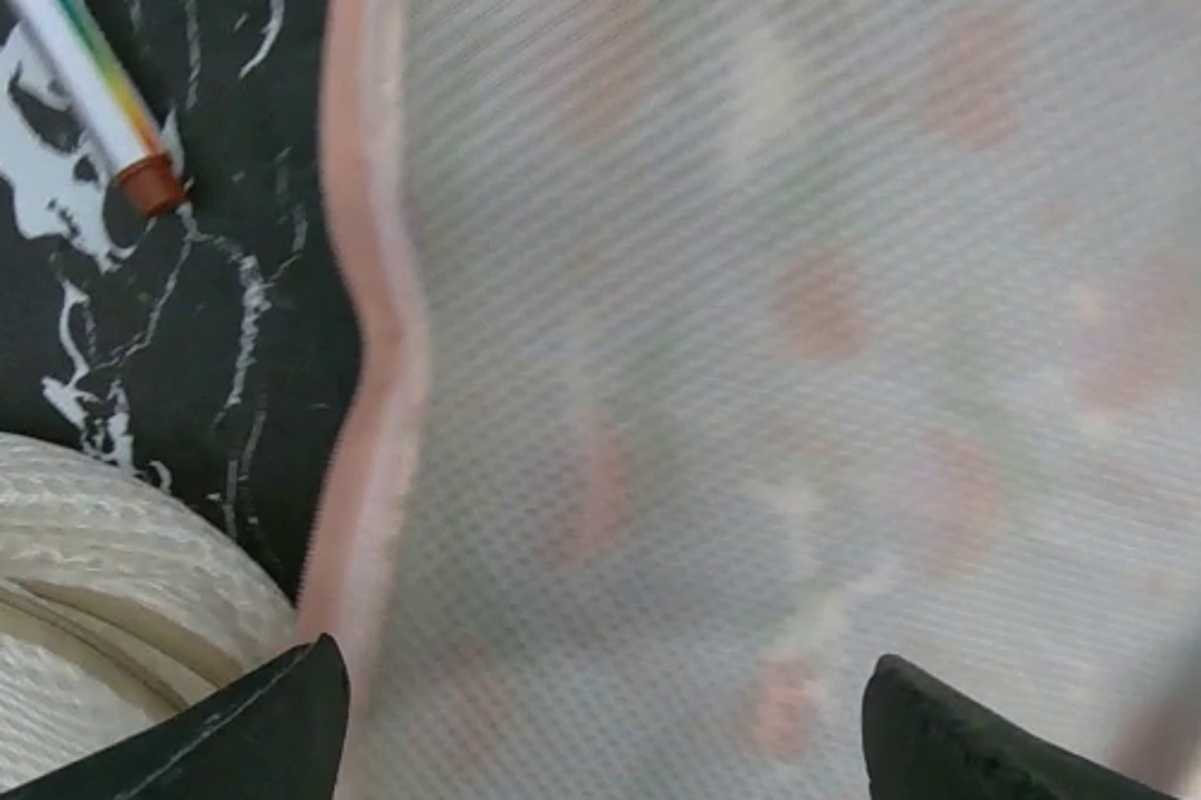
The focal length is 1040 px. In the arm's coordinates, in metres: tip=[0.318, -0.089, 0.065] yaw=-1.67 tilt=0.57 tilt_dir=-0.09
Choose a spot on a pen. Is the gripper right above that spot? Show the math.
Pen: at (87, 75)
Going straight down, the gripper lands at: (605, 560)
Error right in the picture ≈ -0.084 m
Error up in the picture ≈ 0.084 m
Picture right, in the arm's axes = (cos(yaw), sin(yaw)) = (cos(-1.67), sin(-1.67)) = (-0.099, -0.995)
Picture up, in the arm's axes = (-sin(yaw), cos(yaw)) = (0.995, -0.099)
Move = error right × picture right + error up × picture up = -0.084 × (-0.099, -0.995) + 0.084 × (0.995, -0.099) = (0.092, 0.075) m
Goal = tip + move = (0.318, -0.089) + (0.092, 0.075) = (0.410, -0.014) m
Distance to move = √(0.092² + 0.075²) = 0.119 m
Lined up (within 0.02 m)? 0.119 ≥ 0.02, so no
